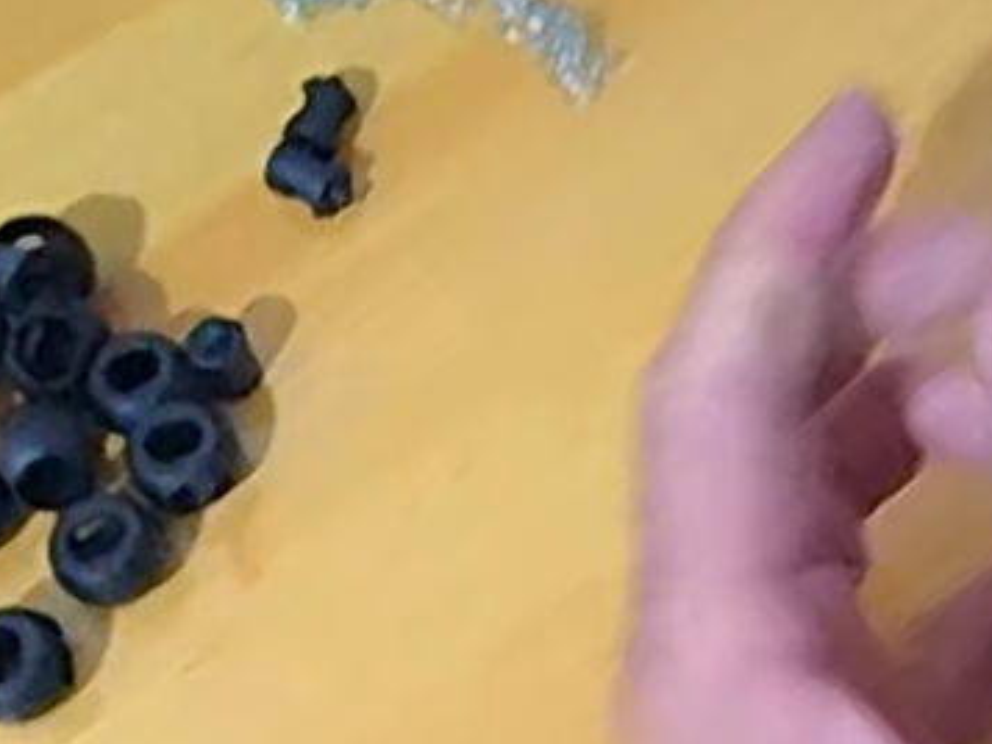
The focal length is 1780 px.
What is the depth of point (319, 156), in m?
0.301
